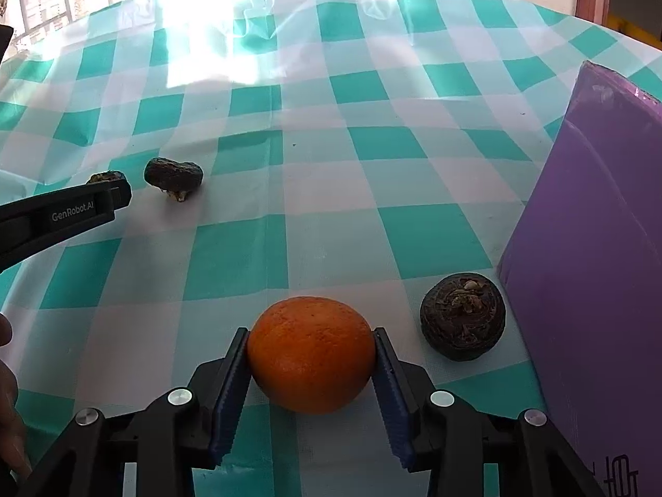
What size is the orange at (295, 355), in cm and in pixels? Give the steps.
Physical size ≈ 4.0 cm
Endpoints: (249, 355), (374, 355)
Size in the image = 374 - 249 = 125 px
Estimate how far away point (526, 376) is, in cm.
11.6
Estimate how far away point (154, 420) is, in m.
0.062
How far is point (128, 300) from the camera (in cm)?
15.8
